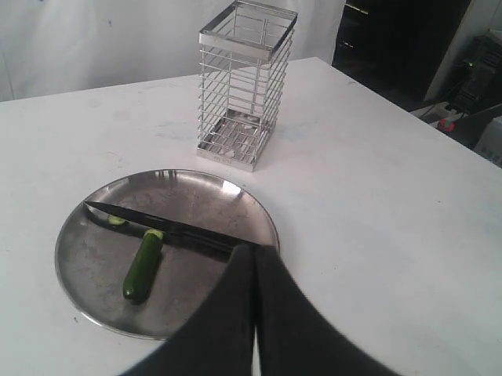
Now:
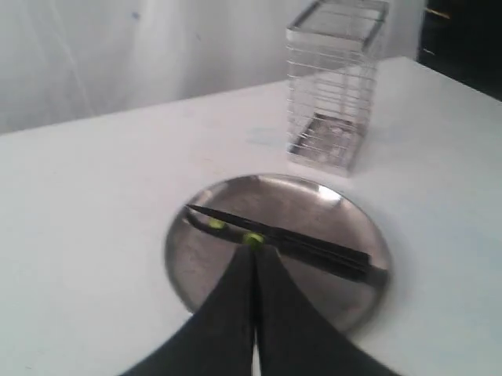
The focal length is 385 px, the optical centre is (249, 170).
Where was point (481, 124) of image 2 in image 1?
[374, 124]
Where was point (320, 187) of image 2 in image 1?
[224, 182]
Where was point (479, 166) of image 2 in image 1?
[368, 162]
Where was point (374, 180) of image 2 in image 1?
[275, 175]
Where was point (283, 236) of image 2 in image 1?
[183, 231]
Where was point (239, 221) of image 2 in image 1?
[140, 217]
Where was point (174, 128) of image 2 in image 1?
[78, 119]
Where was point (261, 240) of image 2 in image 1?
[161, 236]
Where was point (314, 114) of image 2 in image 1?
[226, 111]
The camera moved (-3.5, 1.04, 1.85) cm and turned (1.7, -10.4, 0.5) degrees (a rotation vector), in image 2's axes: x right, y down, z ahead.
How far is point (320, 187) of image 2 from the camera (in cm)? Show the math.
Same point in image 1: (224, 182)
Lens distortion: small
Without the rotation = (224, 182) rotated by (-1.7, 10.4, -0.5) degrees = (294, 193)
Parallax in x = 294 − 320 = -26 px
Pixels from centre = 294 − 249 = 45 px
Depth = (focal length × move right − pixels from centre × move ahead) / parallax = (385 × (-3.5) − 45 × 1.85) / (-26) = (-1347.5 − 83.25) / (-26) = -1430.75 / (-26) = 55.0 cm
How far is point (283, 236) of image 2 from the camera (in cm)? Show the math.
Same point in image 1: (183, 231)
Lens distortion: small
Without the rotation = (183, 231) rotated by (-1.7, 10.4, -0.5) degrees = (254, 242)
Parallax in x = 254 − 283 = -29 px
Pixels from centre = 254 − 249 = 5 px
Depth = (focal length × move right − pixels from centre × move ahead) / parallax = (385 × (-3.5) − 5 × 1.85) / (-29) = (-1347.5 − 9.25) / (-29) = -1356.75 / (-29) = 46.8 cm
